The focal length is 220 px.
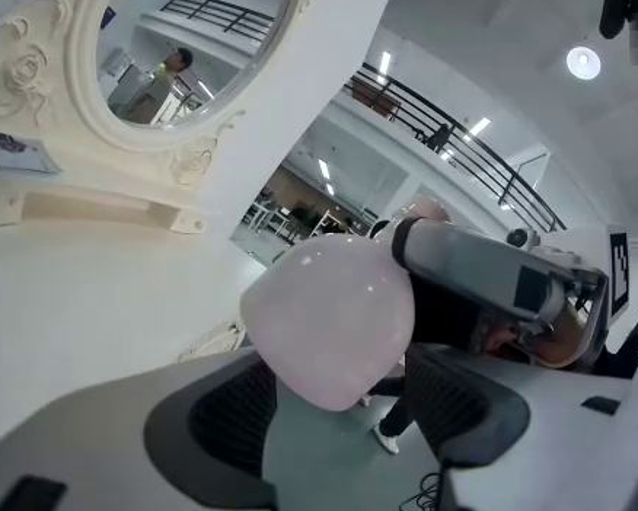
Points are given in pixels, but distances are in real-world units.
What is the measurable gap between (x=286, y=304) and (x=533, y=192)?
4.727 meters

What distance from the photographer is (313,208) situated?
6197 millimetres

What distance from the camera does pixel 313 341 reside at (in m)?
0.078

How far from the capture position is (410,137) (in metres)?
2.647

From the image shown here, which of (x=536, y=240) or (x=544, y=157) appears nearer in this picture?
(x=536, y=240)

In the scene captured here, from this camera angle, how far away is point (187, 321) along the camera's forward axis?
346 millimetres

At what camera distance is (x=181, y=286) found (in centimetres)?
41.6

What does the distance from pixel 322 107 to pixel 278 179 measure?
550.3 centimetres

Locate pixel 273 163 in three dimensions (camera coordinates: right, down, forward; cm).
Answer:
(-25.2, -48.2, 110.6)

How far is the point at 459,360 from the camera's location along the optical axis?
67 millimetres

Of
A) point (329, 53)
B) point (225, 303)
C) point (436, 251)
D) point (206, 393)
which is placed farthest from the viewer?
point (329, 53)

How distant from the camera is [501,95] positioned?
8.585 feet

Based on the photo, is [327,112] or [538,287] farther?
[327,112]

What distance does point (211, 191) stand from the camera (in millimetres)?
777

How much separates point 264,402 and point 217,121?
702 millimetres

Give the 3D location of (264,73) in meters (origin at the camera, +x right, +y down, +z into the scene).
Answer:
(-0.185, -0.550, 0.545)

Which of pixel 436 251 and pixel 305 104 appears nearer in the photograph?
pixel 436 251

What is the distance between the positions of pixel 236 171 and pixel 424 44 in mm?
4760

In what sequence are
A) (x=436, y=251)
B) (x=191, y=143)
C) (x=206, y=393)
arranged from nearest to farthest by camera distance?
(x=206, y=393) → (x=436, y=251) → (x=191, y=143)

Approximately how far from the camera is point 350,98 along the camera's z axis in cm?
272.1

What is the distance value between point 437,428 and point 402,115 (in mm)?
4028

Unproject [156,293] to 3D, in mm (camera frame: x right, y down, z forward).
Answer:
(-283, 69, 346)

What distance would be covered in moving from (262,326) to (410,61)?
5553 mm
